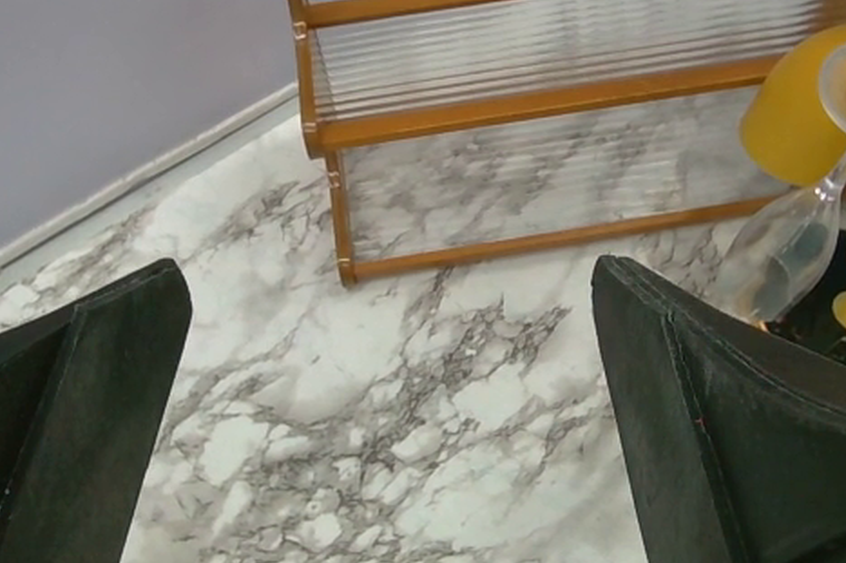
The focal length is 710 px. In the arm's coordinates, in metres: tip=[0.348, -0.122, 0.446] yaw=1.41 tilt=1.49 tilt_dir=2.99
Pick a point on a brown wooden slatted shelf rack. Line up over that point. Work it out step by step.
Brown wooden slatted shelf rack: at (519, 62)
Where the gripper would land: (447, 561)
Offset right in the image ≈ 0.069 m
Offset up in the image ≈ 0.327 m
Image right, in the arm's axes = (cos(yaw), sin(yaw)) = (cos(1.41), sin(1.41)) = (0.160, 0.987)
Image up, in the arm's axes = (-sin(yaw), cos(yaw)) = (-0.987, 0.160)
Move = offset right × image right + offset up × image up = 0.069 × (0.160, 0.987) + 0.327 × (-0.987, 0.160) = (-0.312, 0.120) m
Target = tip + move = (0.348, -0.122) + (-0.312, 0.120) = (0.036, -0.002) m
Length of the move = √((-0.312)² + 0.120²) = 0.334 m
Lined up before the move (within 0.02 m)? 0.334 ≥ 0.02, so no
